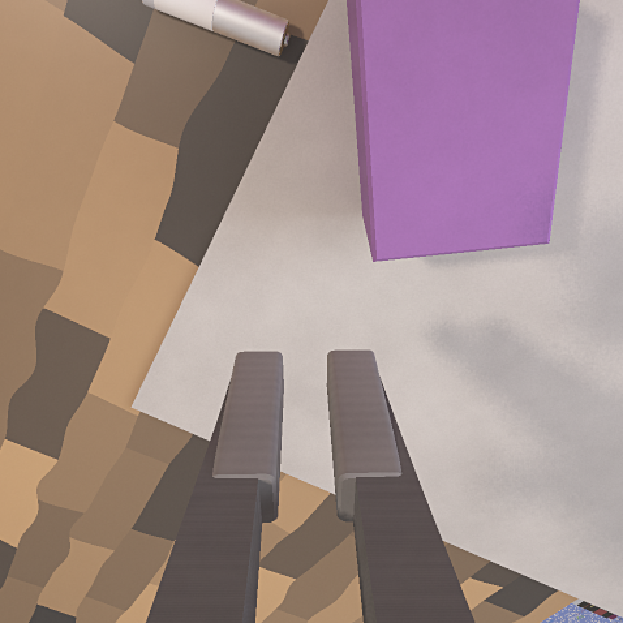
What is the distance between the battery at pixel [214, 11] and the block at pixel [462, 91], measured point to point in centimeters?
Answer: 7.9 cm
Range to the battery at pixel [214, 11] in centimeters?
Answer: 13.3 cm
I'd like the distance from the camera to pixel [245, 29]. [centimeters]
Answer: 13.6 cm
